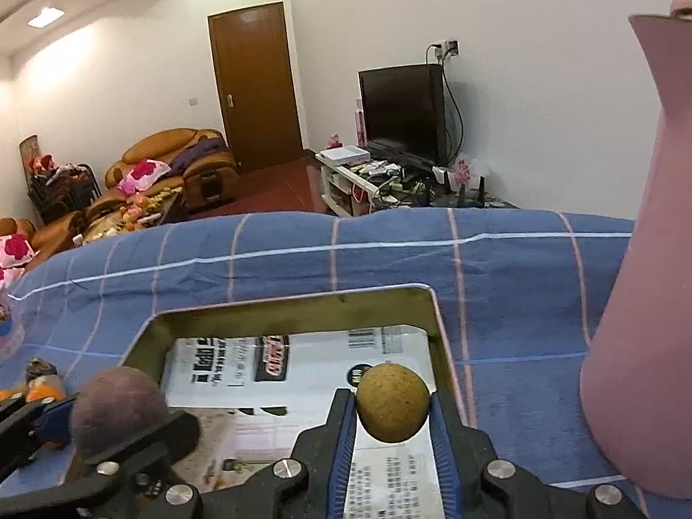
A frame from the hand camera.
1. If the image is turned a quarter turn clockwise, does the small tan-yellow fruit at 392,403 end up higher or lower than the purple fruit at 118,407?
lower
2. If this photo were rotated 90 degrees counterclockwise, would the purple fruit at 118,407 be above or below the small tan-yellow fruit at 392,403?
below
